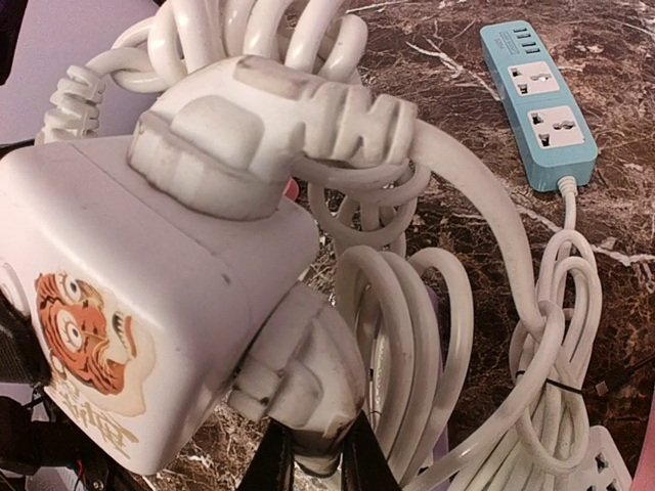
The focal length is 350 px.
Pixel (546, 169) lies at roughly 0.188 metres from the camera.
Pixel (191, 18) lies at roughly 0.074 metres from the camera.
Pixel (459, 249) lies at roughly 0.229 metres from the camera.
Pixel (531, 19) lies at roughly 0.258 metres from the camera.
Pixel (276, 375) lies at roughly 0.064 metres from the camera.
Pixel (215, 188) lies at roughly 0.059 metres from the camera.
